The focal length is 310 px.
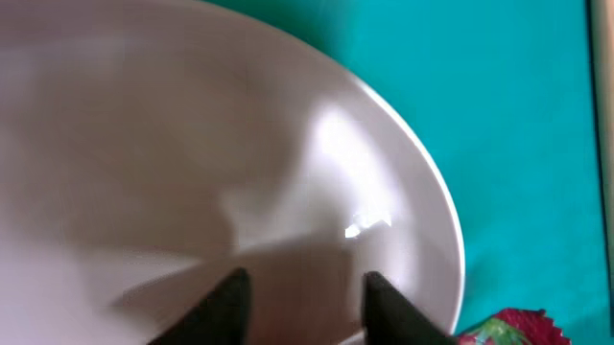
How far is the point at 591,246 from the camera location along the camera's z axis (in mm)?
132

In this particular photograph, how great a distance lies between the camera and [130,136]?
0.269 feet

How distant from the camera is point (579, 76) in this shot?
0.10 metres

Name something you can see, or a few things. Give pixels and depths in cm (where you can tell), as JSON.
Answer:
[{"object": "pale pink plate", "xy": [144, 125], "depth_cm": 8.1}, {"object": "red snack wrapper", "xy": [508, 329]}]

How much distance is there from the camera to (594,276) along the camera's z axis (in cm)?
14.0

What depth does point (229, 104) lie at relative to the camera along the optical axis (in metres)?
0.08

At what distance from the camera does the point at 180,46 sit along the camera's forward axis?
2.86 inches

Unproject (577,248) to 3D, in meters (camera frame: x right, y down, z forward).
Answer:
(0.115, 0.032, 0.132)

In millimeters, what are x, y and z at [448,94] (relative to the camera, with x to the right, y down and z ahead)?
(44, -25, 97)

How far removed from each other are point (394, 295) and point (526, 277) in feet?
0.32

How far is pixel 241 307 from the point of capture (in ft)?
0.27

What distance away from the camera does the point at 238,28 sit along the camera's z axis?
0.07 m

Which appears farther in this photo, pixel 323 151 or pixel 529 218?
pixel 529 218

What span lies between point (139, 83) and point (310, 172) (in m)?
0.05

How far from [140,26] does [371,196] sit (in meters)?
0.07

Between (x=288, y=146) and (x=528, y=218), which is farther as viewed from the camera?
(x=528, y=218)

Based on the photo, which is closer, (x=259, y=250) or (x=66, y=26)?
(x=66, y=26)
